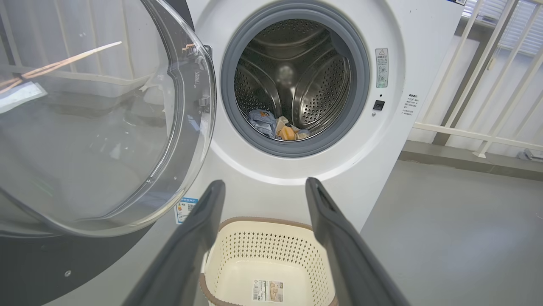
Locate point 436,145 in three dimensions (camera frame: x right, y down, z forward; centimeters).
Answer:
(115.5, -1.5, 140.4)

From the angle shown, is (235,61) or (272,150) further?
(272,150)

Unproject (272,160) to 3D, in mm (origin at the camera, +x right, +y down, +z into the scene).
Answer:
(3, 32, 521)

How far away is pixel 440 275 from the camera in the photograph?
58.1cm

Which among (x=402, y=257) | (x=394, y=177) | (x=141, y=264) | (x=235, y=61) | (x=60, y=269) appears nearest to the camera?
(x=60, y=269)

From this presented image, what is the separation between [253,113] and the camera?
2.008 feet

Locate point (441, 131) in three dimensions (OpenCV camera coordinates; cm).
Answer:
(111.6, -10.4, 131.3)

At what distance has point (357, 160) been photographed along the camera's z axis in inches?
19.74

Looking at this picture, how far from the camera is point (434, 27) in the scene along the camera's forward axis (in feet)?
1.22

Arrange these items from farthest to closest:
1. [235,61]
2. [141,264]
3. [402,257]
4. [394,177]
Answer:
[394,177] > [402,257] > [141,264] > [235,61]

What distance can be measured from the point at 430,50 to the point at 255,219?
1.741ft

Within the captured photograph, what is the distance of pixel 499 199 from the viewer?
1.02 metres

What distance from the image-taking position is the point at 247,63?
2.250ft

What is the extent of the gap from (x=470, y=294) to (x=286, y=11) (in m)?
0.87

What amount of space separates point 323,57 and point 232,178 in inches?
19.62

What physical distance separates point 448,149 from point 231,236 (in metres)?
1.59

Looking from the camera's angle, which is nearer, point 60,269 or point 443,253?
point 60,269

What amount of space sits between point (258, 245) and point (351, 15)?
0.56m

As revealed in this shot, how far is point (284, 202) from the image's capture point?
0.56 meters

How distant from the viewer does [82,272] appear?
23.1 cm

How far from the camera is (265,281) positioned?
0.50 metres

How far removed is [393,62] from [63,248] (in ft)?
1.92
